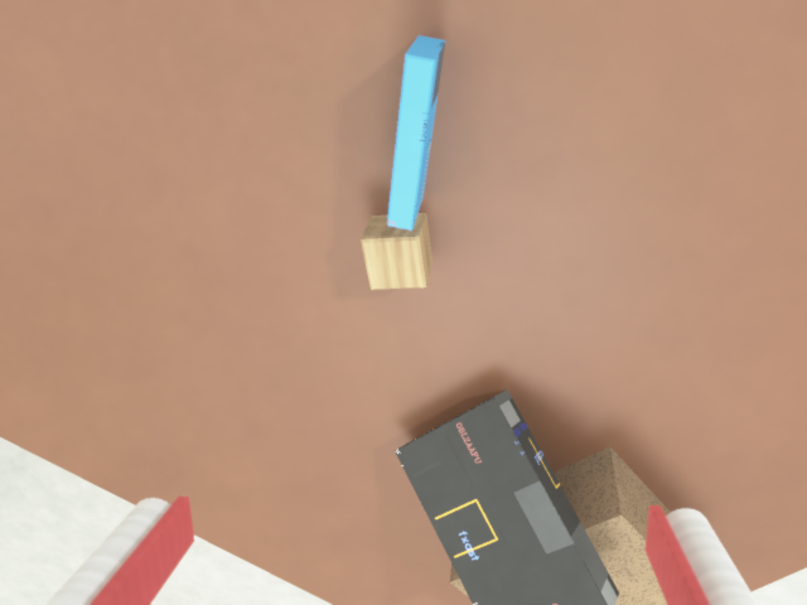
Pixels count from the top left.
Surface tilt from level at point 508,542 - 34°
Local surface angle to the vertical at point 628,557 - 90°
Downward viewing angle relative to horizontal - 55°
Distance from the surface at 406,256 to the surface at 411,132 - 6.3 centimeters
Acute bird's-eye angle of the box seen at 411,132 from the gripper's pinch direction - 80°
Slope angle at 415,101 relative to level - 0°
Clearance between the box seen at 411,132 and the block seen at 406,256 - 0.9 centimeters
